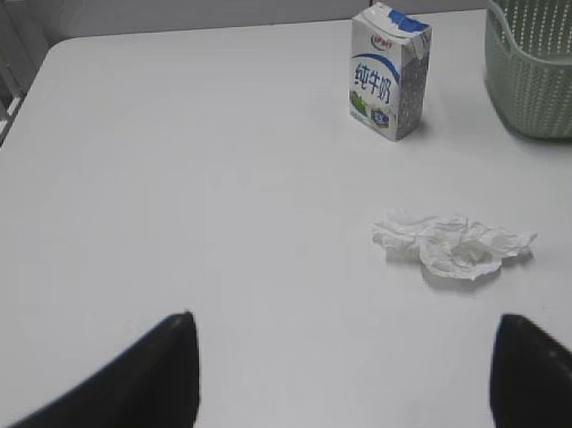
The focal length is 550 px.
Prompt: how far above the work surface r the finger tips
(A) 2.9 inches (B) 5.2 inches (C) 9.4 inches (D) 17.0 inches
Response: (C) 9.4 inches

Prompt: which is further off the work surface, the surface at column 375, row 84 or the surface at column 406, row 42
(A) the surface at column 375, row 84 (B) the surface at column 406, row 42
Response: (B) the surface at column 406, row 42

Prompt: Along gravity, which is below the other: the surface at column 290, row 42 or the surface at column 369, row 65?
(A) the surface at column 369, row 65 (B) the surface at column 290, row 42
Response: (B) the surface at column 290, row 42

